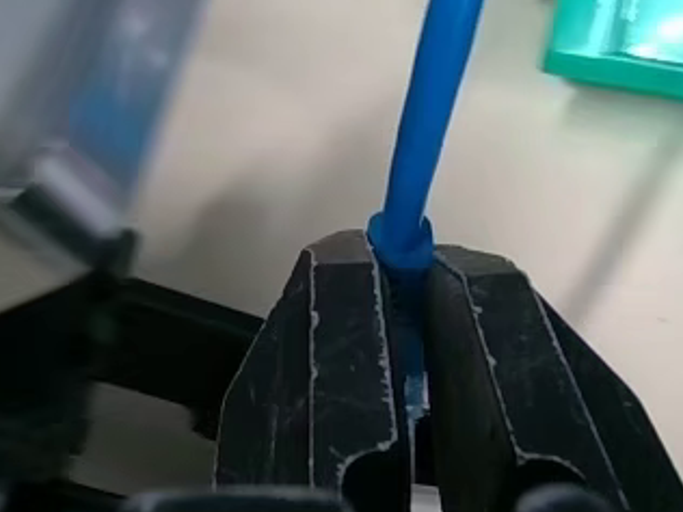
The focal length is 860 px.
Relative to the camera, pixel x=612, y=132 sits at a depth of 8.6in.
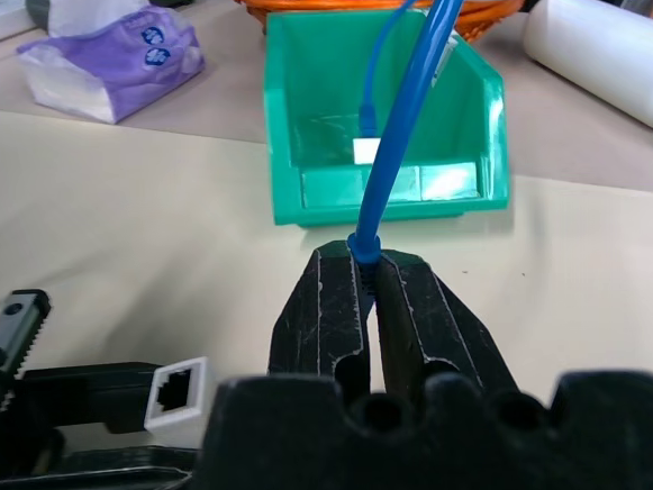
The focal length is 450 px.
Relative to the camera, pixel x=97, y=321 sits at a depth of 8.1in.
